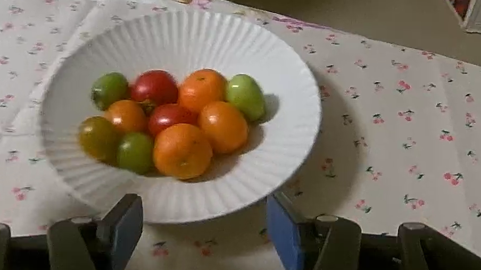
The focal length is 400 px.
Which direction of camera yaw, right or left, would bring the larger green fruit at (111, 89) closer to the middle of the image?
left

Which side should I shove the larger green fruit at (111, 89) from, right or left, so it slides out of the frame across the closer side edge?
right

